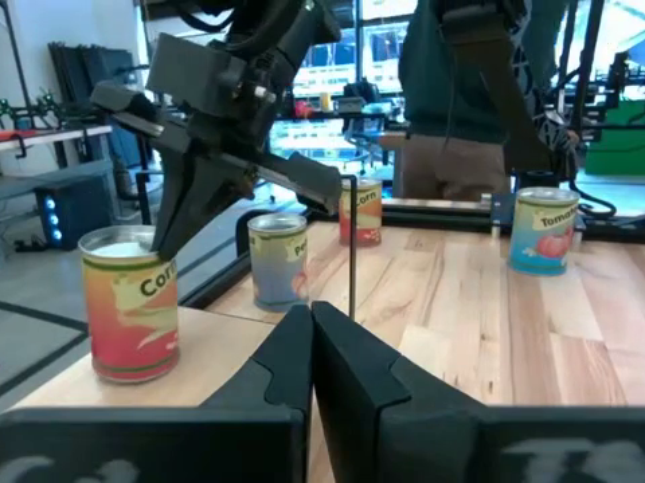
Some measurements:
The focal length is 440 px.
Operator: How far must the fingertips go to be at the upright orange corn can at pixel x=131, y=309 (metres)?
Robot: 0.242 m.
